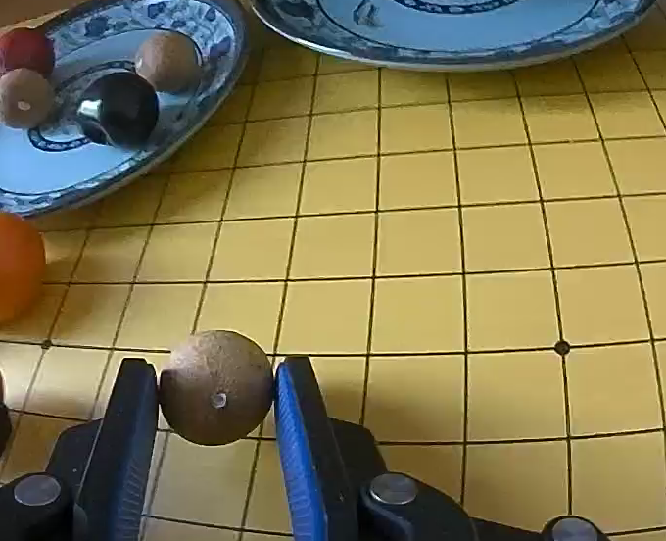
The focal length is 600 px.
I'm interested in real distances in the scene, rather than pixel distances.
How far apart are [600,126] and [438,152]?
0.178 ft

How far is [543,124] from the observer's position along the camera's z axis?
17.8 cm

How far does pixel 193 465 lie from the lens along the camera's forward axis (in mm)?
136

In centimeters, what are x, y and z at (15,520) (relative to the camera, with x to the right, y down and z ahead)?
(-4.1, 3.5, 6.8)

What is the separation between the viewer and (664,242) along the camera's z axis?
0.480 ft

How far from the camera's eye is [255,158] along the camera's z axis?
19.4 cm

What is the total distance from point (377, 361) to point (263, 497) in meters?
0.042

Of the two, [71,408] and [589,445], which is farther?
[71,408]

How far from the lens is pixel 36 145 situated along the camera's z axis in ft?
0.712

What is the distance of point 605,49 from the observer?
0.636 ft

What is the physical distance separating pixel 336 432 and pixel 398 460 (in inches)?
1.41

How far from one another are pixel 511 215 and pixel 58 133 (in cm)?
17.4

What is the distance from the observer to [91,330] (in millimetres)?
165

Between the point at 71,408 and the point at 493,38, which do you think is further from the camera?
the point at 493,38

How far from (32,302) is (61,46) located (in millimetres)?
156

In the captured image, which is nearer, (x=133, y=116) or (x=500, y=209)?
(x=500, y=209)

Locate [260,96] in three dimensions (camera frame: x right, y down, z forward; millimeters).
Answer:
(-26, -63, 213)

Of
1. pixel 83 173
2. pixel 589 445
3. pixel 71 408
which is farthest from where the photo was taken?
pixel 83 173

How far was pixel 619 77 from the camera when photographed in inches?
7.26

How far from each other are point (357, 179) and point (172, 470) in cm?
9.8

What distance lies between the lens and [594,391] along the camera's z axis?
0.424 ft

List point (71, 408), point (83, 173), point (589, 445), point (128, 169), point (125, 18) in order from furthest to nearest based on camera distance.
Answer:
point (125, 18) > point (83, 173) > point (128, 169) > point (71, 408) > point (589, 445)

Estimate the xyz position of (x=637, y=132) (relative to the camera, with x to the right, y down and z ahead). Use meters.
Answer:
(0.098, -0.040, 0.169)
